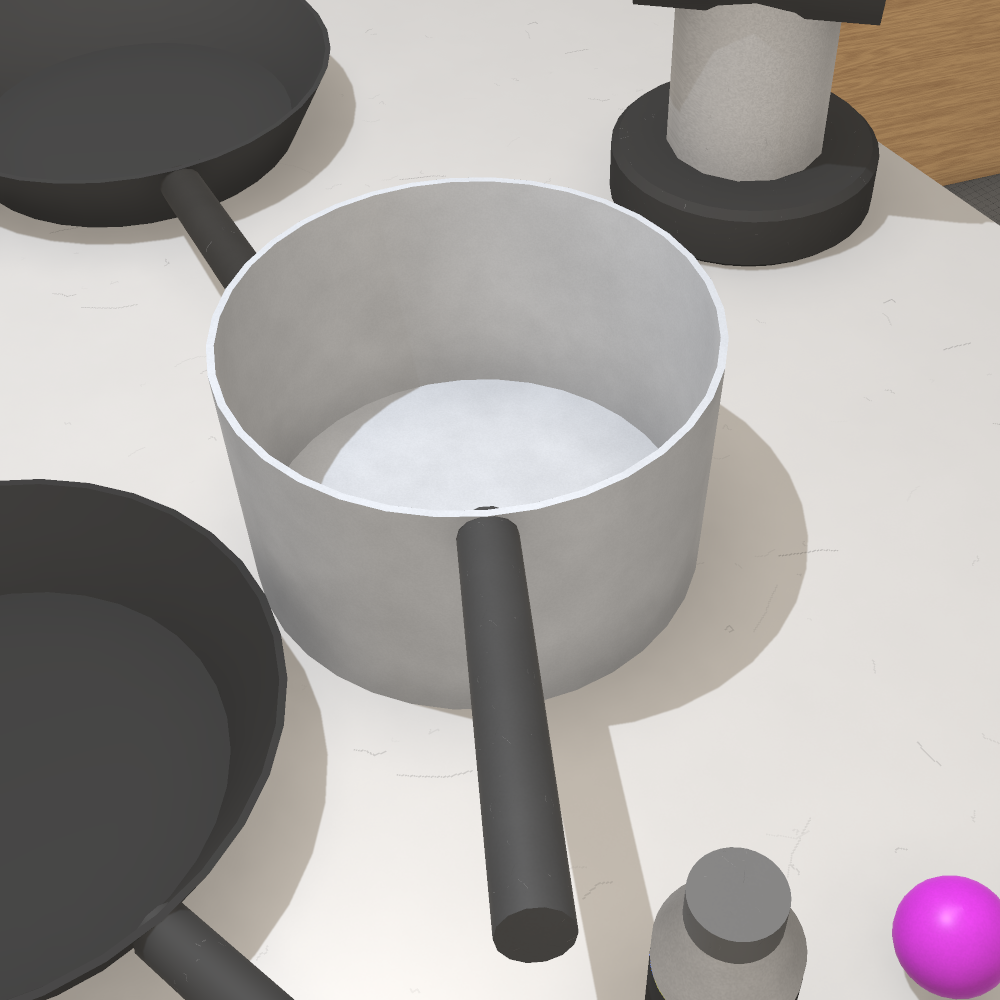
How far would I have to move to get from the ball at pixel 949,936 to the bottle at pixel 728,933 in a straight line?
Options: 7.4 centimetres | 10.5 centimetres | 14.9 centimetres
Answer: 10.5 centimetres
In this photo, does the surface at 656,233 lie less than 130 centimetres from the point the shot was taken from?
Options: Yes | No
Answer: Yes
What's the camera's distance to the ball at pixel 949,936?
Options: 27.4 centimetres | 48.5 centimetres
Answer: 48.5 centimetres
What distance is the surface at 320,195 from the camera at?
Options: 43.6 centimetres | 22.7 centimetres | 83.9 centimetres
Answer: 83.9 centimetres
